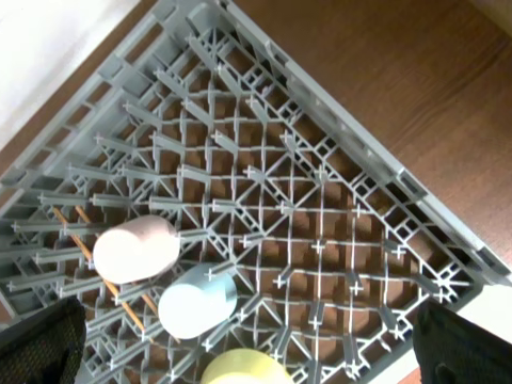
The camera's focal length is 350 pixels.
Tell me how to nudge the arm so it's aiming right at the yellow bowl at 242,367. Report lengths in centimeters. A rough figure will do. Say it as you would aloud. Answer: One centimetre left; twenty-five centimetres down.
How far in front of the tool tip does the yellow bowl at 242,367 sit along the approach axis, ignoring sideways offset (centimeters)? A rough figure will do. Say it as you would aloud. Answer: Eighteen centimetres.
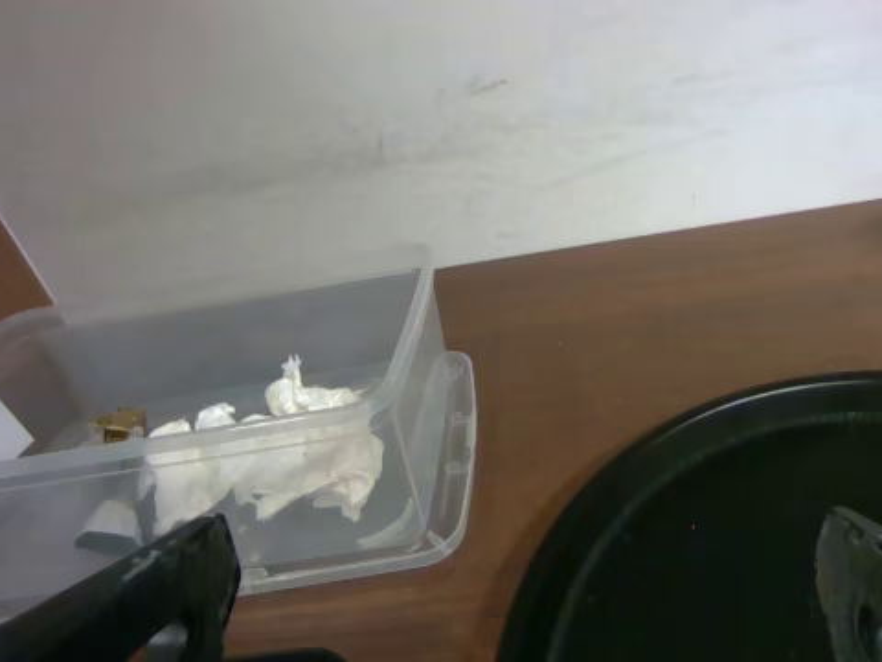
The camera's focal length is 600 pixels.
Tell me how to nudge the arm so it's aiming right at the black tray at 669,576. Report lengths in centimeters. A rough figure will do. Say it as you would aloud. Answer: Six centimetres right; fifteen centimetres down.
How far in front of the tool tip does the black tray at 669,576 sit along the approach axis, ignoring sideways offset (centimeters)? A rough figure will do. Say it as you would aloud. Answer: Twelve centimetres.
